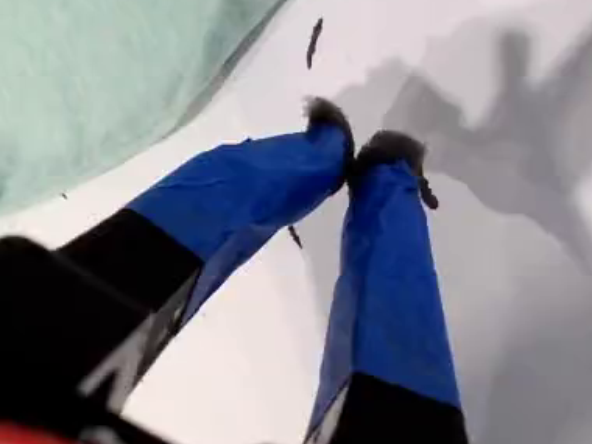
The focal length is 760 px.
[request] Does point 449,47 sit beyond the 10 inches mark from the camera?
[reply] no
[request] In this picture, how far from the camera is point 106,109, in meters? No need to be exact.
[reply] It's 0.21 meters away.
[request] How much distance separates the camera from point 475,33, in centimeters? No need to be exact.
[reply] Close to 15 centimeters.
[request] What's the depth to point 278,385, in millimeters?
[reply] The camera is 212 millimeters from point 278,385.
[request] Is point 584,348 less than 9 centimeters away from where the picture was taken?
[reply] no
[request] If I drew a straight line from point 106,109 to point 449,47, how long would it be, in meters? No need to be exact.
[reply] About 0.10 meters apart.
